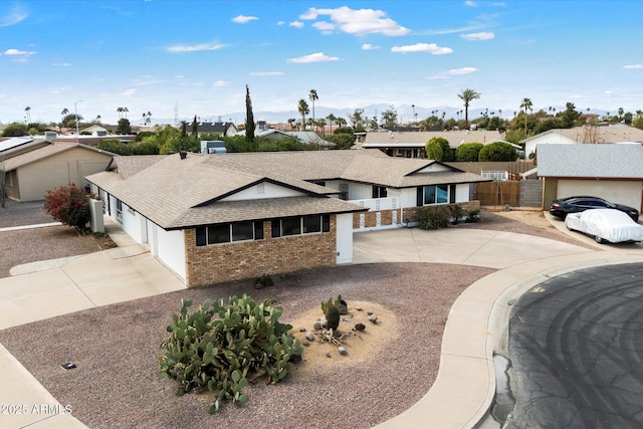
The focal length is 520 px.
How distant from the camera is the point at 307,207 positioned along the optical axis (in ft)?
65.2

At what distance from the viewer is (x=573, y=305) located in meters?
16.1

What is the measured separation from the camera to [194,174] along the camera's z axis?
24.9 meters

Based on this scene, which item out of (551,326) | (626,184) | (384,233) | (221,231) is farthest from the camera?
(626,184)

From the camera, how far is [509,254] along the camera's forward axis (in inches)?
891

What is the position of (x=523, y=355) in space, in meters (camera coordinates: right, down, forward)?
(4.91, 3.41, 12.63)

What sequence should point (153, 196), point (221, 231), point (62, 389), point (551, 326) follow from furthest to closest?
point (153, 196)
point (221, 231)
point (551, 326)
point (62, 389)

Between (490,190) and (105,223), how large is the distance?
2503 centimetres

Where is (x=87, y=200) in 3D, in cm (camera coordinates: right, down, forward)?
(-1244, -75, 2775)

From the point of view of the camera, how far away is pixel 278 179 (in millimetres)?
22281

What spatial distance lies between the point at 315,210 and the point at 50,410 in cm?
1157

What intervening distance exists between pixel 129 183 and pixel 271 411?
22.2 m

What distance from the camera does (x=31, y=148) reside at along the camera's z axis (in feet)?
159

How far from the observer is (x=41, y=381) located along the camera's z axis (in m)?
11.2

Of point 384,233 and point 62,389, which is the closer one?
point 62,389

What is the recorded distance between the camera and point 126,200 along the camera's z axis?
24531mm

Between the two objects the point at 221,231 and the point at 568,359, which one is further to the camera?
the point at 221,231

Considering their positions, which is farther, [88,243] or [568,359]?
[88,243]

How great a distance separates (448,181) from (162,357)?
71.7ft

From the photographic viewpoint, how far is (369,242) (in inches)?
988

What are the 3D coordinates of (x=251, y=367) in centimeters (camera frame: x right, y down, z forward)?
(-150, 328, 1120)

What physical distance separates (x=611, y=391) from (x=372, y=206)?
18043mm

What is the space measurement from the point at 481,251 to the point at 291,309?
11.3 metres
